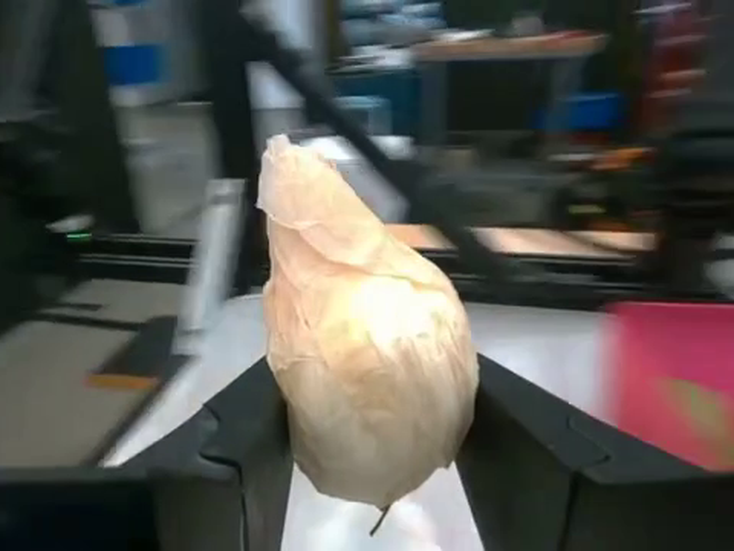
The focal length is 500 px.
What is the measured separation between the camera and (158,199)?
11.435 ft

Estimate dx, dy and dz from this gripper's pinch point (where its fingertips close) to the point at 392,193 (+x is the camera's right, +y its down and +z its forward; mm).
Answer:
(18, -86, 301)

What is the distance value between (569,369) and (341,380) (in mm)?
312

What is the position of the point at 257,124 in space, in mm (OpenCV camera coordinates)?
(-95, -129, 418)

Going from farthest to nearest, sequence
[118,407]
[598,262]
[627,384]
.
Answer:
[598,262] > [118,407] > [627,384]

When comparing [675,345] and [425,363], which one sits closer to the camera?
[425,363]

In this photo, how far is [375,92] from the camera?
7.962ft

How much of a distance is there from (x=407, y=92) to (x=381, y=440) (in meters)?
2.514

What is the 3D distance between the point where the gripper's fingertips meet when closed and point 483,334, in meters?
0.295

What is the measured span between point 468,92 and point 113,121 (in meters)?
1.853

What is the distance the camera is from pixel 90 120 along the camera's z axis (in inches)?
96.63

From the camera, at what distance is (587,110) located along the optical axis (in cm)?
259.3

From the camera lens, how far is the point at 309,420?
7.9 cm

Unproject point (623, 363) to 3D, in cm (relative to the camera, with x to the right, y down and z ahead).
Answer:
(13.2, 4.6, 26.8)

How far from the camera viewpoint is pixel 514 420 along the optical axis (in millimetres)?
75

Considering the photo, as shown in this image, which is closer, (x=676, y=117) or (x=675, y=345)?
(x=675, y=345)

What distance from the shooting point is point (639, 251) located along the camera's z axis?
41.7 cm

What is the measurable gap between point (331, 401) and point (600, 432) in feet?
0.126

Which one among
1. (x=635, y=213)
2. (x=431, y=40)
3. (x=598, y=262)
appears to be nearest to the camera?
(x=635, y=213)

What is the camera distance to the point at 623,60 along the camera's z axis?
9.072 feet

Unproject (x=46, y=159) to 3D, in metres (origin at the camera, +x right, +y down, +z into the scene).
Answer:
(-0.321, -0.116, 0.468)

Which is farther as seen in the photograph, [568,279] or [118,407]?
[568,279]

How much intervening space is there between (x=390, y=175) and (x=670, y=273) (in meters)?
0.228

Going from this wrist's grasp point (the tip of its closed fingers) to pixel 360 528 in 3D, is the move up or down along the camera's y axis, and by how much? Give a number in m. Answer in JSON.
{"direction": "down", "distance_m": 0.102}

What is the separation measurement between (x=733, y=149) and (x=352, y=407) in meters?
0.373

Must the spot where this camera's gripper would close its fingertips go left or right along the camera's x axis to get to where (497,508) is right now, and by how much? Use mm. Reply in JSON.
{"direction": "right", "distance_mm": 19}

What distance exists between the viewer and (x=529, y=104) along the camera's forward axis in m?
2.512
